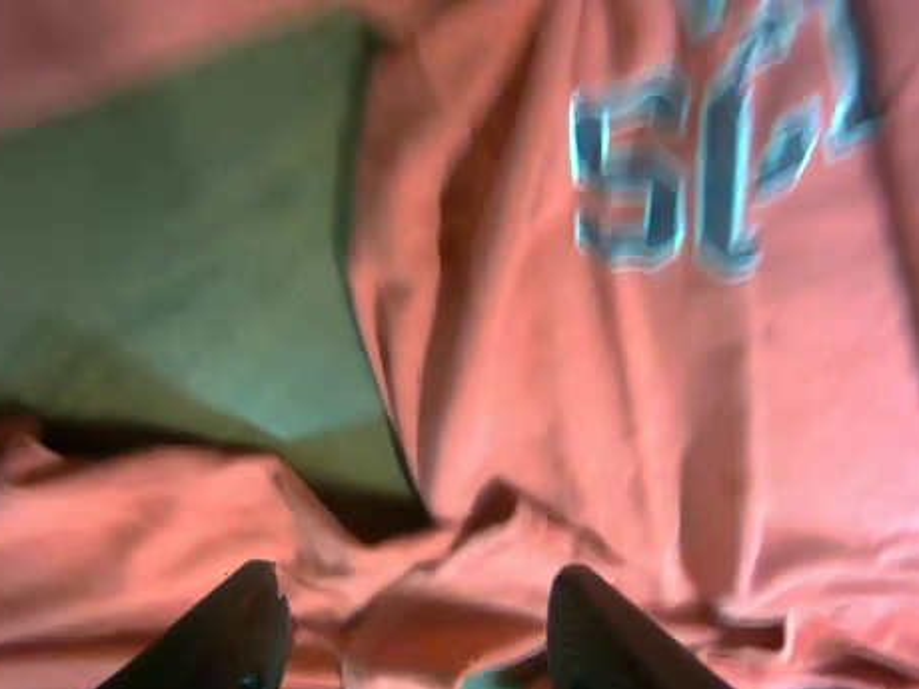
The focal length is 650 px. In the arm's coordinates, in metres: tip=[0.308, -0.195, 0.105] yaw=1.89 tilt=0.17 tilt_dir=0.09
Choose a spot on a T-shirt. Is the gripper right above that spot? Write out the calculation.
T-shirt: pixel (706, 250)
Going straight down, the gripper lands at: (431, 256)
Gap right in the image ~ 0.078 m
Gap up in the image ~ 0.005 m
Image right, in the arm's axes = (cos(yaw), sin(yaw)) = (cos(1.89), sin(1.89)) = (-0.314, 0.949)
Image up, in the arm's axes = (-sin(yaw), cos(yaw)) = (-0.949, -0.314)
Move = gap right * image right + gap up * image up = 0.078 * (-0.314, 0.949) + 0.005 * (-0.949, -0.314) = (-0.029, 0.072) m
Target = tip + move = (0.308, -0.195) + (-0.029, 0.072) = (0.279, -0.123) m
Distance to move = sqrt((-0.029)**2 + 0.072**2) = 0.078 m
Lined up (within 0.02 m)? 0.078 >= 0.02, so no
